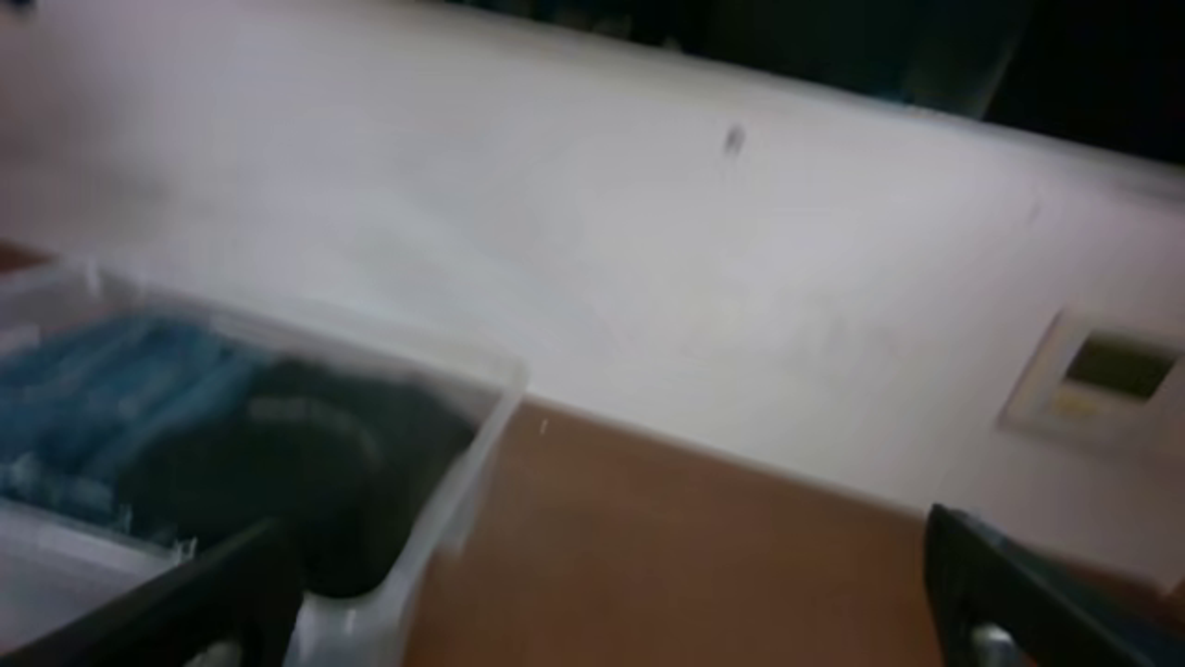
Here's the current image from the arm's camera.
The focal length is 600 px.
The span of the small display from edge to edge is 0.05 m.
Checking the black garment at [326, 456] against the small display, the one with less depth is the black garment.
